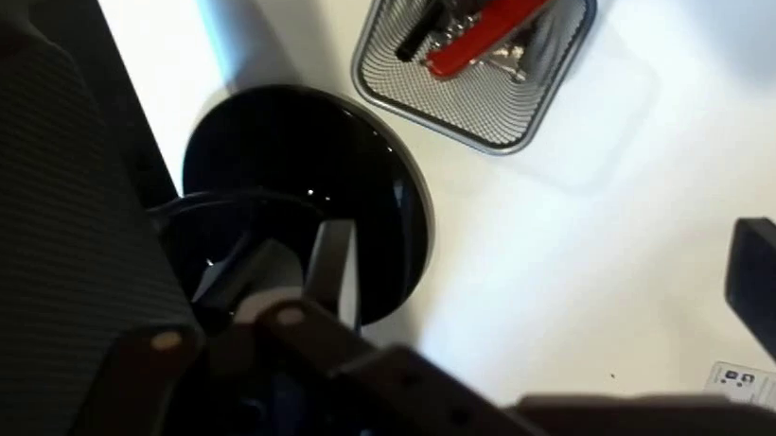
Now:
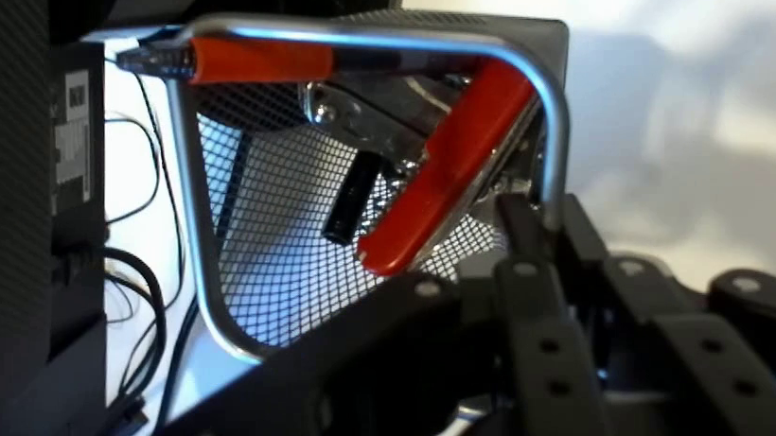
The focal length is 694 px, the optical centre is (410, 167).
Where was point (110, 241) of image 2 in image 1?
hidden
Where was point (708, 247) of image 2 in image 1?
hidden
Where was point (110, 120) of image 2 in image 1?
hidden
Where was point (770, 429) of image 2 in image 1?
on the gripper
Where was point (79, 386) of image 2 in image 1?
out of view
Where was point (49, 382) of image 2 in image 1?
out of view
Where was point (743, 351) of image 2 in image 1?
on the gripper
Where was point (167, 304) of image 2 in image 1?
out of view
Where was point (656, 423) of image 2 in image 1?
on the gripper
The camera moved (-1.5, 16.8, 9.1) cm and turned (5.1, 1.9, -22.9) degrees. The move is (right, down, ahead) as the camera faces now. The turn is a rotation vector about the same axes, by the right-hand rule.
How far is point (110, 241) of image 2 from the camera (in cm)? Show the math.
Match in image 1: hidden, so can't triangulate
Depth ≈ 53.2 cm
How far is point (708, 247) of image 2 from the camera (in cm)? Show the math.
Match in image 1: hidden, so can't triangulate
Depth ≈ 38.8 cm
